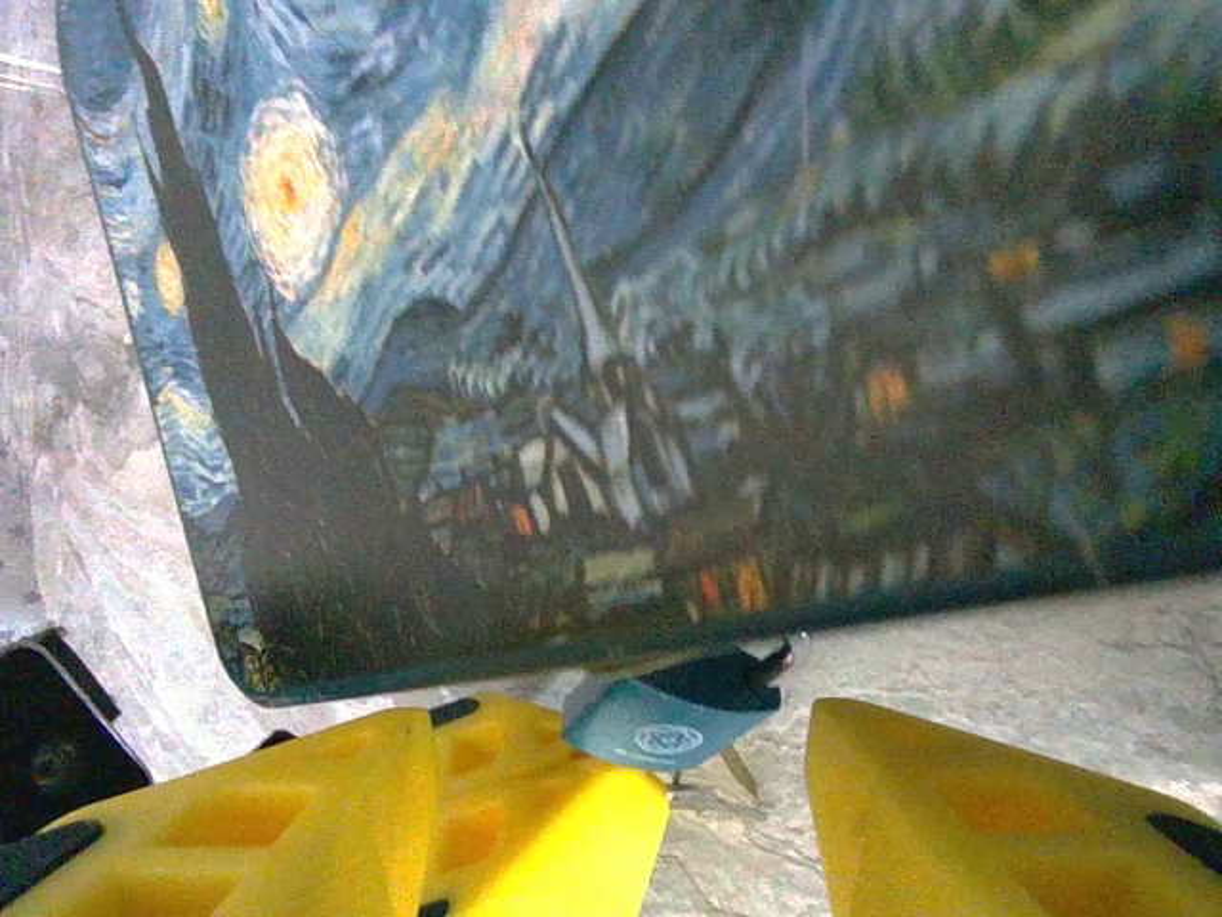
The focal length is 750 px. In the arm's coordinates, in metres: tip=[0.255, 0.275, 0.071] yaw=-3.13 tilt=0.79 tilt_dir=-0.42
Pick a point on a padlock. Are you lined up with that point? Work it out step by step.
Padlock: pixel (669, 707)
Spot straight below the gripper: (706, 693)
Error right in the picture ≈ -0.004 m
Error up in the picture ≈ -0.002 m
Picture right, in the arm's axes = (cos(yaw), sin(yaw)) = (cos(-3.13), sin(-3.13)) = (-1.000, -0.012)
Picture up, in the arm's axes = (-sin(yaw), cos(yaw)) = (0.012, -1.000)
Move = error right · picture right + error up · picture up = -0.004 · (-1.000, -0.012) + (-0.002) · (0.012, -1.000) = (0.004, 0.002) m
Goal = tip + move = (0.255, 0.275) + (0.004, 0.002) = (0.259, 0.277) m
Length of the move = √(0.004² + 0.002²) = 0.004 m
Lined up (within 0.02 m)? 0.004 < 0.02, so yes
